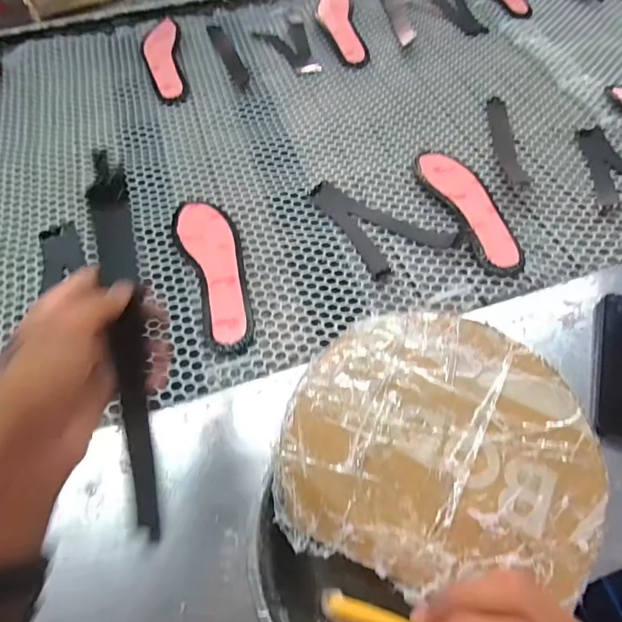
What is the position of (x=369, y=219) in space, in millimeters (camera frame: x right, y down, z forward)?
(79, -123, 576)

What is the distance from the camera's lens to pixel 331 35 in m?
0.790

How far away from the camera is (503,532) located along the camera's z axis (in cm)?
28.4

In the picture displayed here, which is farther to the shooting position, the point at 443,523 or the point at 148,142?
the point at 148,142

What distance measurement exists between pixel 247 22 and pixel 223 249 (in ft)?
1.928

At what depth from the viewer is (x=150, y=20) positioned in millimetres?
849

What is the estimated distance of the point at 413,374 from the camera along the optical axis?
0.345 meters

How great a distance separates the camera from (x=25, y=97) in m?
0.748

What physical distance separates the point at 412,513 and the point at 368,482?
0.115 ft

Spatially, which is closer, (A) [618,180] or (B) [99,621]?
(B) [99,621]

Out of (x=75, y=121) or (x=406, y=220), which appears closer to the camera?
(x=406, y=220)

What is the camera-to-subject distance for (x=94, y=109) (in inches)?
28.75

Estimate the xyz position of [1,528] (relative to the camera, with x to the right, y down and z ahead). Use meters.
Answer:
(-0.144, 0.102, 0.206)

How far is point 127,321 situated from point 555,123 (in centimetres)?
68.7

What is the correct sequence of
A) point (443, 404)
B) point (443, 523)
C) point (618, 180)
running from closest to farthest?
1. point (443, 523)
2. point (443, 404)
3. point (618, 180)

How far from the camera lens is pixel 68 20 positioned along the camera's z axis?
2.814ft

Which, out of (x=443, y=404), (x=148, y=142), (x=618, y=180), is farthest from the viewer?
(x=148, y=142)

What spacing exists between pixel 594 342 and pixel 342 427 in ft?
0.927

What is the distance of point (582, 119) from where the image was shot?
65.5 centimetres

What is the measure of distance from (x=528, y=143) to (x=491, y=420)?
0.497 meters

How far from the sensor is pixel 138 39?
2.722 ft

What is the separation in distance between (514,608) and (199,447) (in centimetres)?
28.8

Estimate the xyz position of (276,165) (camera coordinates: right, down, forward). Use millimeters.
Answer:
(-52, -219, 647)
